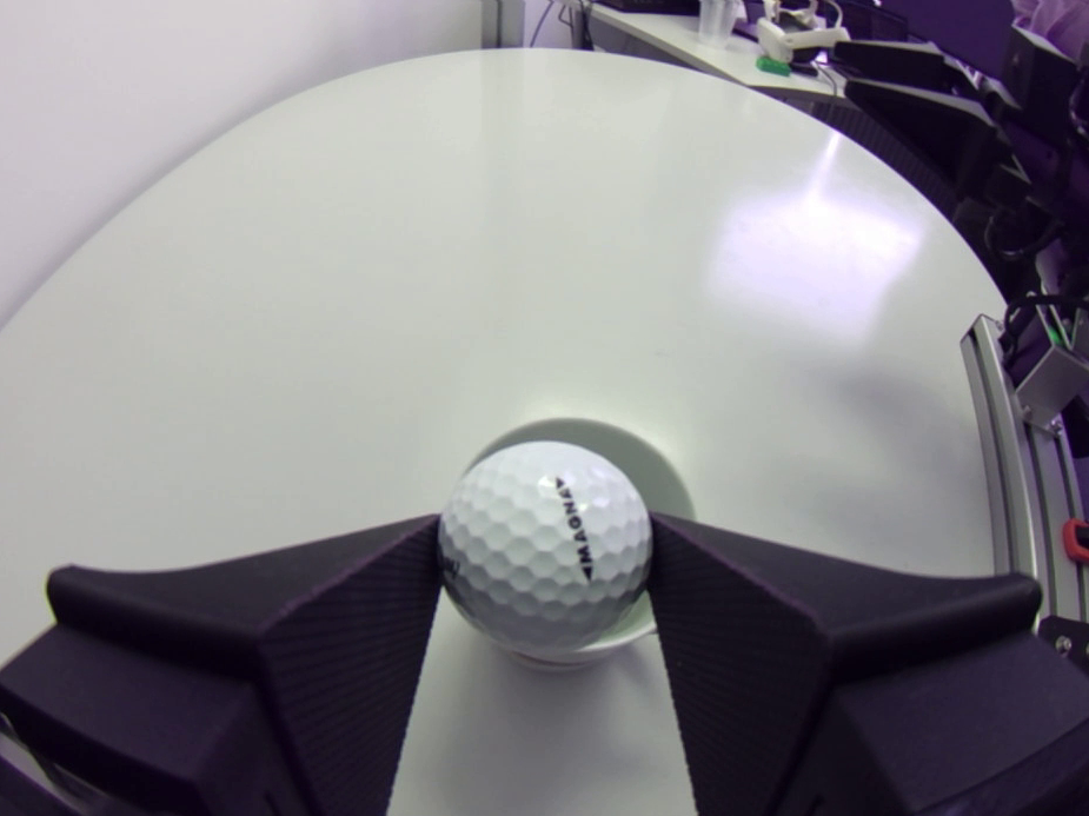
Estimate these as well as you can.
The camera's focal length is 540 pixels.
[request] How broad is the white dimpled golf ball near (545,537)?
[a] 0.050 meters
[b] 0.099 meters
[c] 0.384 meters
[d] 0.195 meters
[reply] a
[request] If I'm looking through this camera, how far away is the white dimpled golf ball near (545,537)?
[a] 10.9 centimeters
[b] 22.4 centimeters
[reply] a
